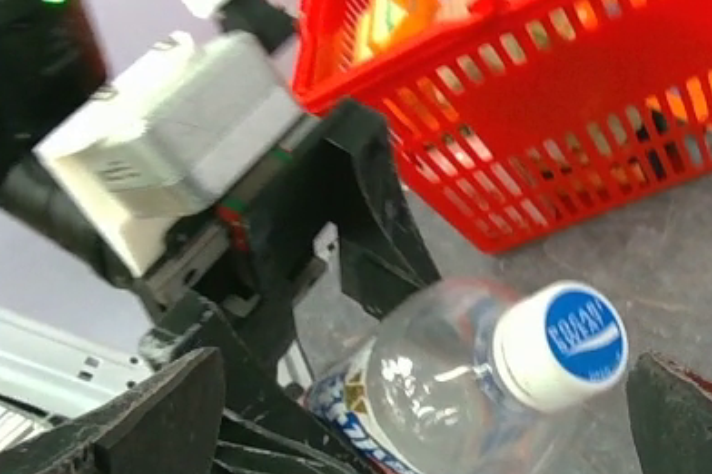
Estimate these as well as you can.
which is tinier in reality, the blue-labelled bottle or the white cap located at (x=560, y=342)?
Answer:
The white cap
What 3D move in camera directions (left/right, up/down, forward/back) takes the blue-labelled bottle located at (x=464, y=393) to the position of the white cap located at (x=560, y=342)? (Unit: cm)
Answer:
2.3 centimetres right; 1.7 centimetres up; 2.7 centimetres back
